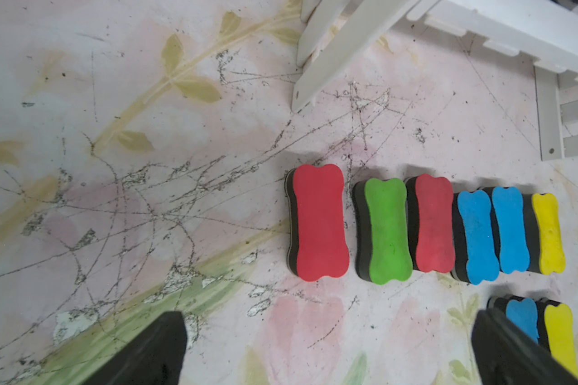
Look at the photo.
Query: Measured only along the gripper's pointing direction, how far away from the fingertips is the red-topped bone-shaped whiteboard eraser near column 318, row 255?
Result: 89 mm.
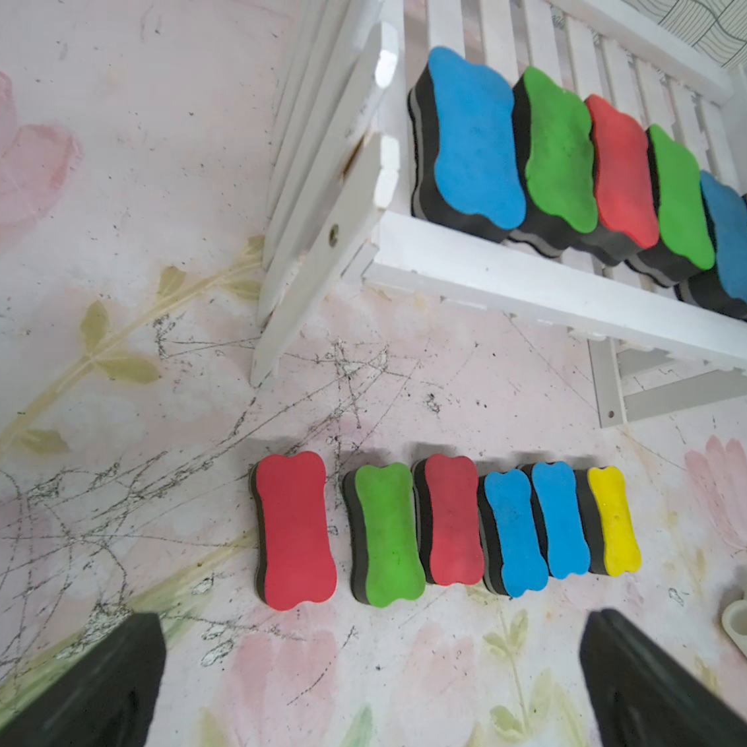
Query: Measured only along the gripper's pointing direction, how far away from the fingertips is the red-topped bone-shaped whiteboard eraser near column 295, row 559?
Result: 101 mm.
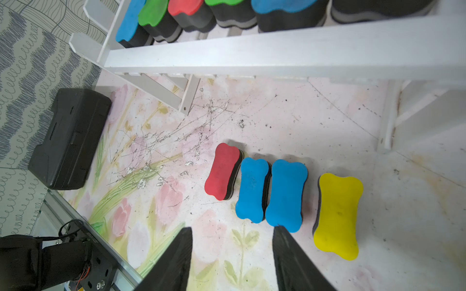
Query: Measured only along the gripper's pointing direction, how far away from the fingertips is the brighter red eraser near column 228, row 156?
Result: 134 mm.
